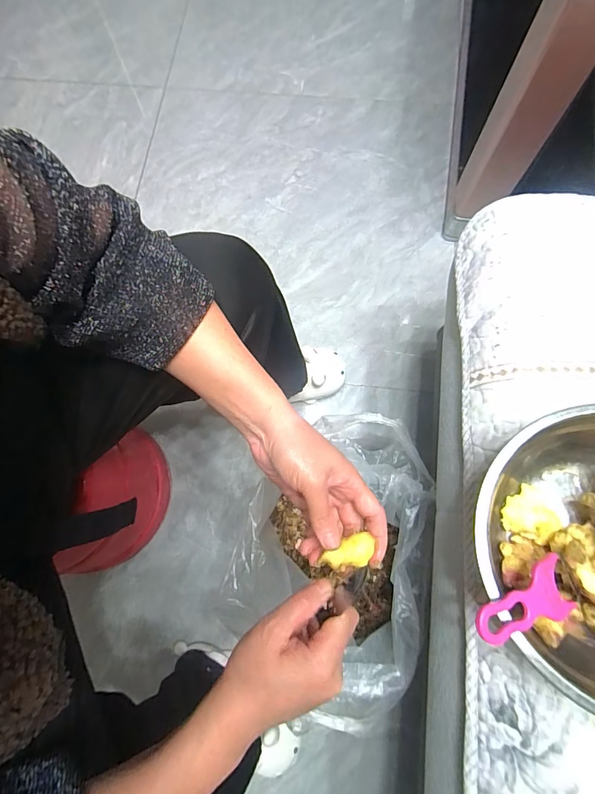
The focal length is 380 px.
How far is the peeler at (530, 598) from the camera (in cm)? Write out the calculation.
Edge pixels: (475, 625), (557, 559)
Physical size ~ 7.7 cm
Size in the image = sqrt((557 - 475)**2 + (625 - 559)**2) = 105 px
Depth = focal length * physical size / size in the image = 380 * 7.7 / 105 = 27.9 cm
